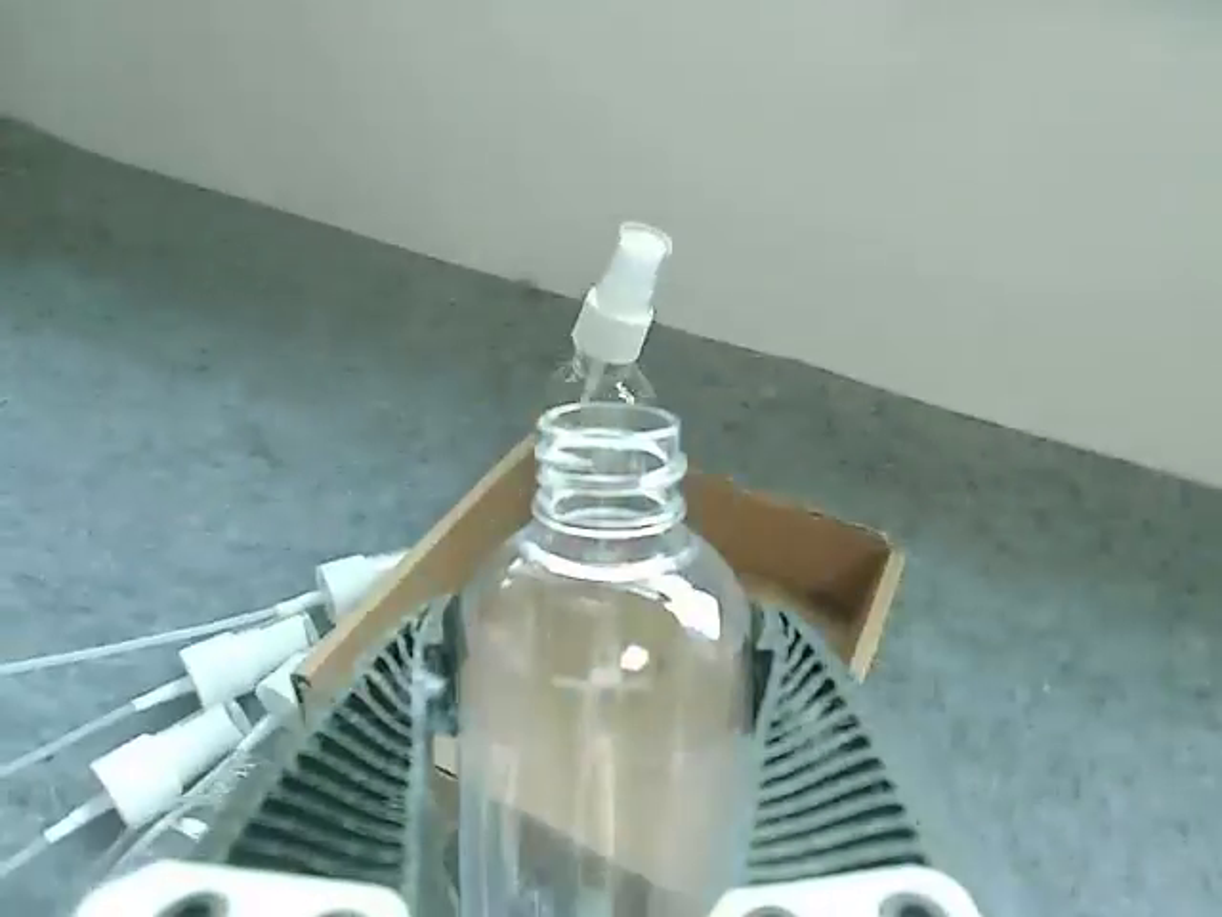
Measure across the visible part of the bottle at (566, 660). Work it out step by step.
Actual span ≈ 3.9 cm
Edges: (458, 662), (749, 658)
Apparent span = √((749 − 458)² + (662 − 658)²) = 291 px
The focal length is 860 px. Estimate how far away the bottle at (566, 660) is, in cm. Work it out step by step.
Distance = focal length × actual span / apparent span = 860 × 3.9 / 291 = 11.5 cm
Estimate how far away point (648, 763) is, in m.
0.112
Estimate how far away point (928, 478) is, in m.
0.413
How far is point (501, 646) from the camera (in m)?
0.114
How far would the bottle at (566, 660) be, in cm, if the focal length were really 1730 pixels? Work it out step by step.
Distance = focal length × actual span / apparent span = 1730 × 3.9 / 291 = 23.2 cm
